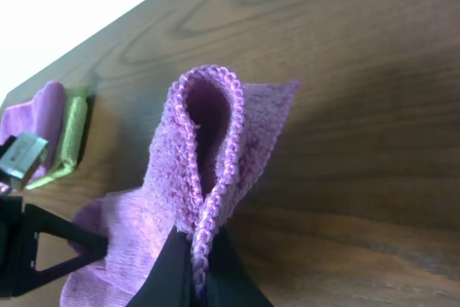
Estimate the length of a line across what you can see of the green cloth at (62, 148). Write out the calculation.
Real size ≈ 14.2 cm
Edge pixels: (49, 182), (87, 89)
Size in pixels = √((87 − 49)² + (182 − 89)²) = 100 px
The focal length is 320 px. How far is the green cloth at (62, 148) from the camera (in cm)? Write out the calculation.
Depth = focal length × real size / size in pixels = 320 × 14.2 / 100 = 45.4 cm
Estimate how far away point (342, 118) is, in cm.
19.2
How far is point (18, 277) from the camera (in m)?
0.225
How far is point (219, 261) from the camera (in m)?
0.071
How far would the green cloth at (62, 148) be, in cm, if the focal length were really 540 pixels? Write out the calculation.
Depth = focal length × real size / size in pixels = 540 × 14.2 / 100 = 76.7 cm
